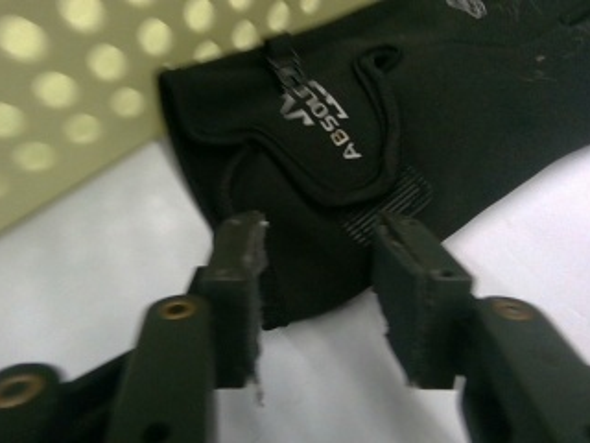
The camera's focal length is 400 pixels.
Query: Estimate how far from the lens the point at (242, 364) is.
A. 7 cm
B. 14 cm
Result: A.
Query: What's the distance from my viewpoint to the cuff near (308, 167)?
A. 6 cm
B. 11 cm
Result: B.
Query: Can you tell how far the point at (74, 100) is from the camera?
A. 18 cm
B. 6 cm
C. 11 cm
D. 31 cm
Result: C.
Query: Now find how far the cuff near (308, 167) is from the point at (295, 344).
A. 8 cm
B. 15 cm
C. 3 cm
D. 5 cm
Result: D.
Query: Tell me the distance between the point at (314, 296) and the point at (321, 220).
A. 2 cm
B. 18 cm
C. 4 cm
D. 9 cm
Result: A.
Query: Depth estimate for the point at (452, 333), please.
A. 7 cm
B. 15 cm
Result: A.
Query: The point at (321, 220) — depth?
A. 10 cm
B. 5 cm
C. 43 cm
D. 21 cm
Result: A.
